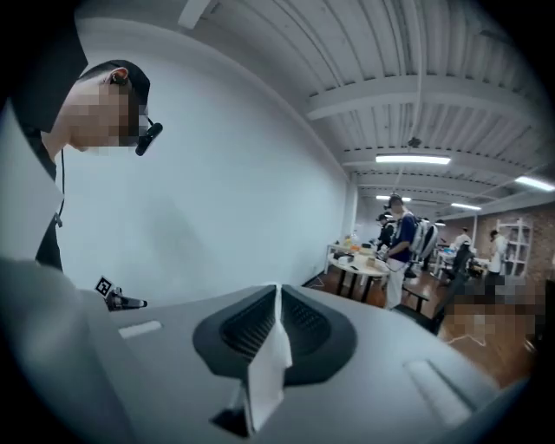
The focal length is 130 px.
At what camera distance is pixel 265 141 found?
1.23 metres

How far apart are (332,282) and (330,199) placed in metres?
1.83

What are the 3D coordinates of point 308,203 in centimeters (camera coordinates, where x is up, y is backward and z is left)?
(29.2, -202.2, -47.6)

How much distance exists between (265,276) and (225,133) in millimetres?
1527

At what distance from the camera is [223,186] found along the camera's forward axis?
0.98 m

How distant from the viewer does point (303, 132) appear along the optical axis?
1697 millimetres

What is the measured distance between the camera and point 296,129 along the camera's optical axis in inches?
61.58

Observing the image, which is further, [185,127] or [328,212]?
[328,212]

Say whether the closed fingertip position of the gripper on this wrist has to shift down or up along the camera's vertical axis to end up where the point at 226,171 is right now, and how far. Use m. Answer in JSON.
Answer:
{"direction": "up", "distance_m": 0.464}

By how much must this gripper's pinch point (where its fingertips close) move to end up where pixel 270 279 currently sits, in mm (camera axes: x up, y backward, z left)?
(-677, -1454, 95)

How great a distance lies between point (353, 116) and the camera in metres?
1.58

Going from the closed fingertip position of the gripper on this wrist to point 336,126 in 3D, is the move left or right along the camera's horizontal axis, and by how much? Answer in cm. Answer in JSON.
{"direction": "right", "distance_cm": 106.3}

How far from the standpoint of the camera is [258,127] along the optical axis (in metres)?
1.13

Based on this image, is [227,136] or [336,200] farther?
[336,200]

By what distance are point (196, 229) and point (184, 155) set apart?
52.8 cm

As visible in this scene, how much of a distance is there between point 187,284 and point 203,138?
1.11 meters

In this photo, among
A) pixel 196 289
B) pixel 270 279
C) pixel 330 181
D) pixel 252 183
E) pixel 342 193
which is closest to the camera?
pixel 196 289

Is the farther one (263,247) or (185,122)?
(263,247)

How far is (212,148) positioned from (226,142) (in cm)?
14.5

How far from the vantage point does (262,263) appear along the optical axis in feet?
4.67

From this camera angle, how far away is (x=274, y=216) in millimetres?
1480

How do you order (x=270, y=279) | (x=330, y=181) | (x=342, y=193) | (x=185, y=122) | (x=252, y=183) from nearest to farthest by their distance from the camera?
(x=185, y=122), (x=252, y=183), (x=270, y=279), (x=330, y=181), (x=342, y=193)

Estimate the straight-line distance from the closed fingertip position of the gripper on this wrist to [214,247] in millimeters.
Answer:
1024

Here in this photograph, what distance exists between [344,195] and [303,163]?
8.282 feet

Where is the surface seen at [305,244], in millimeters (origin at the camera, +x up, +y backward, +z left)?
(-388, -2132, -459)

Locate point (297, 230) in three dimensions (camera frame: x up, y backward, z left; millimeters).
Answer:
(-124, -1882, -287)

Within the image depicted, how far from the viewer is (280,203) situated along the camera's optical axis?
1529 mm
